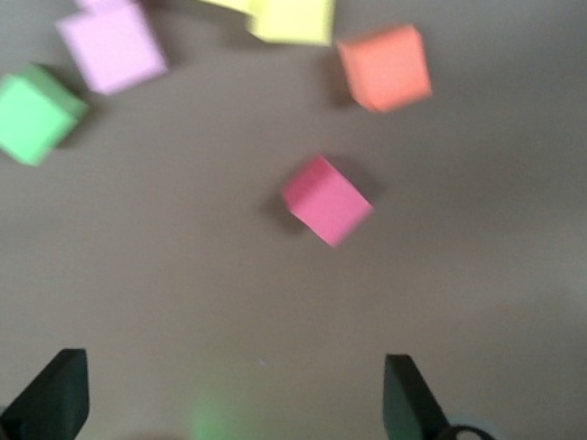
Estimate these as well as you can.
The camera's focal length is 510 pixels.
Operator: For the green block at (27, 112) to reach the location of the light pink block at (109, 39), what distances along the camera's left/right, up/down and forward/back are needed? Roughly is fine.
Robot: Right: 3in / up: 2in / back: 1in
Operator: Would you say the orange block at (384, 63) is narrower than 1in?
Robot: No
Operator: Which way across the photo must the orange block at (384, 63) be dragged so that it reaches the light pink block at (109, 39)? Answer right or left.
Robot: Left
